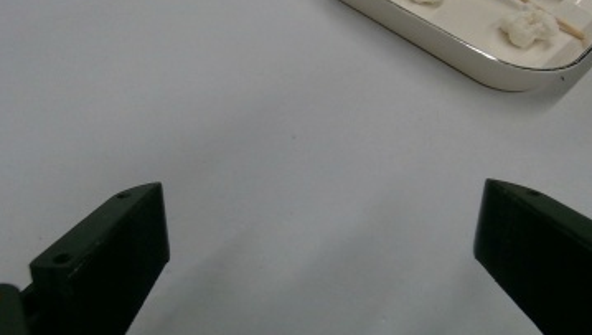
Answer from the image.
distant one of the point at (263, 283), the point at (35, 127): the point at (35, 127)
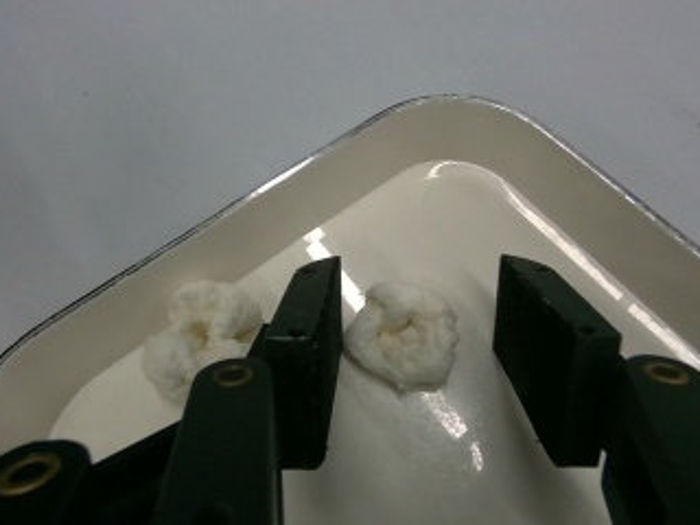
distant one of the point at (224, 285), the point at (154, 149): the point at (154, 149)
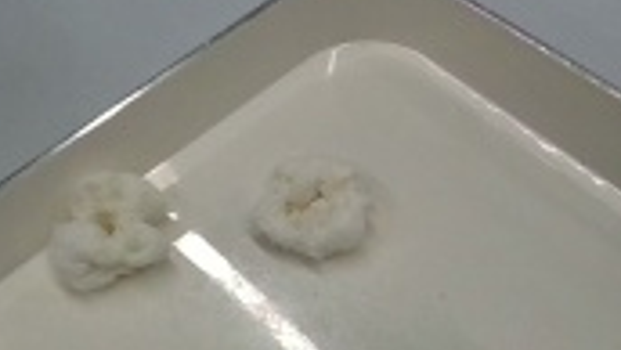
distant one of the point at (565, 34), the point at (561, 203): the point at (565, 34)
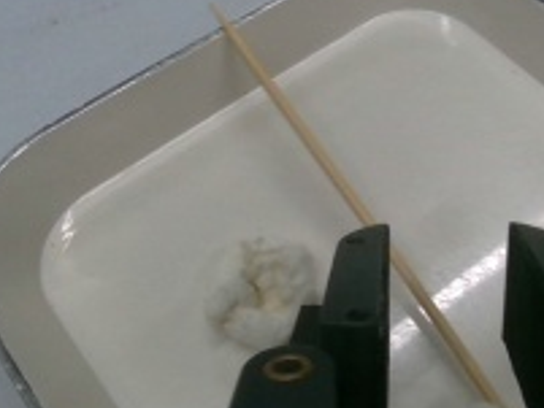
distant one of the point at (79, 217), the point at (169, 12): the point at (169, 12)
